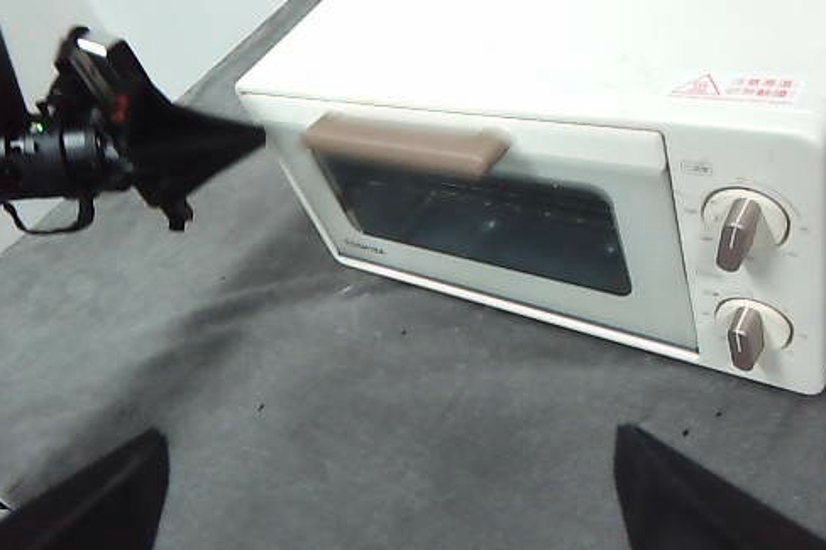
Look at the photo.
### The oven at pixel (593, 17): how far in front of the fingers, along the direction the hand points in cm? Return JSON.
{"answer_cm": 33.1}

### Where does the oven at pixel (593, 17) sit laterally compared with the fingertips in cm? Return JSON. Positive means right.
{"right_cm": 11.1}

